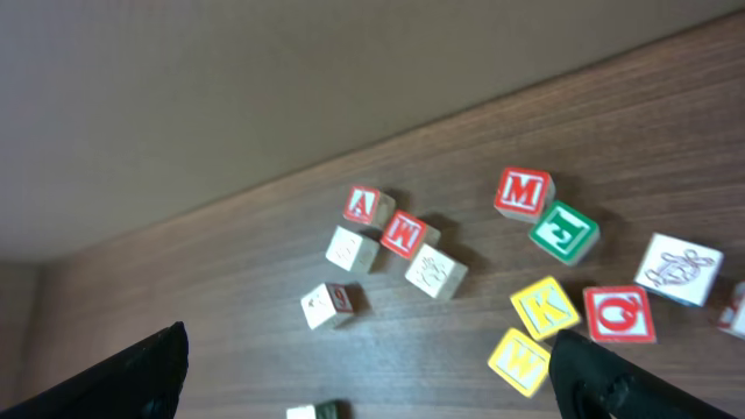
Tapping the red-lettered block located at (617,304) on its right side as the camera sees it: will that move the red-lettered block located at (617,304) away from the small pale wooden cube located at (435,272)? Answer: no
If you stood in front of the camera looking at it, would the red-lettered block located at (617,304) be on your left? Answer: yes
